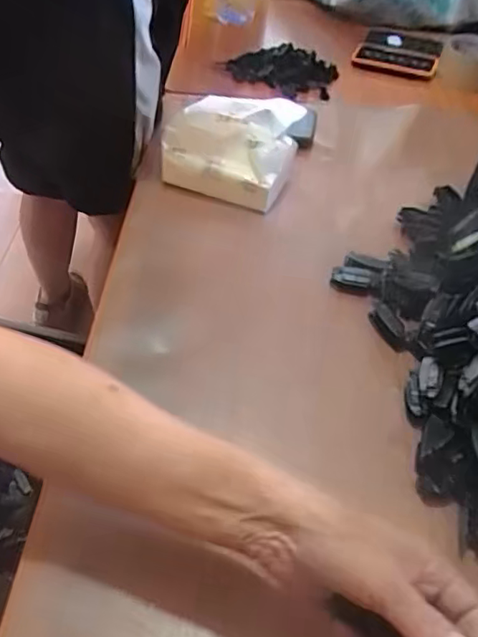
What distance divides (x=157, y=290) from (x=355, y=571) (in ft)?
1.204

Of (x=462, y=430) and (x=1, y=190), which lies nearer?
(x=462, y=430)

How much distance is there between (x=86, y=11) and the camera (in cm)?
60.7

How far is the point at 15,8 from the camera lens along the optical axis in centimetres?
62.0

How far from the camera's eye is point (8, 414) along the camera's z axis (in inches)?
12.54

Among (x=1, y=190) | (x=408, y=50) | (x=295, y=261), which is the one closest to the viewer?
(x=295, y=261)

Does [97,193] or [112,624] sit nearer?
[112,624]

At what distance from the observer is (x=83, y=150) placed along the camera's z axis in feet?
2.439

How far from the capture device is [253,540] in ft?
0.974

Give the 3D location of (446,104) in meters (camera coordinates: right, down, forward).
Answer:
(0.319, -0.324, 0.930)

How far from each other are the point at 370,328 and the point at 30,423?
1.138 ft

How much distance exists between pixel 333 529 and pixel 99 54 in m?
0.569

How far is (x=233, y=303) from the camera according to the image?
1.915ft

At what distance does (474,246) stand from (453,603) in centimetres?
38.2

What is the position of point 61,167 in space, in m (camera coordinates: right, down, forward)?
(-0.247, -0.203, 0.778)

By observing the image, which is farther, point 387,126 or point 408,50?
point 408,50

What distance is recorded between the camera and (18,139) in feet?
2.578

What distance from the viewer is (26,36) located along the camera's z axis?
64.2 centimetres

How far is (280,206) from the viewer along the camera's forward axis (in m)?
0.693

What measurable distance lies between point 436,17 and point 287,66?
14.33 inches

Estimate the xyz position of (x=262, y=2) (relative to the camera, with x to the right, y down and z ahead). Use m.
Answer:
(0.041, -0.609, 1.173)

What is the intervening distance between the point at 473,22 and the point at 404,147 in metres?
0.296

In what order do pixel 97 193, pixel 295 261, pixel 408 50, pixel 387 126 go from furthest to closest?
pixel 408 50 > pixel 387 126 > pixel 97 193 > pixel 295 261
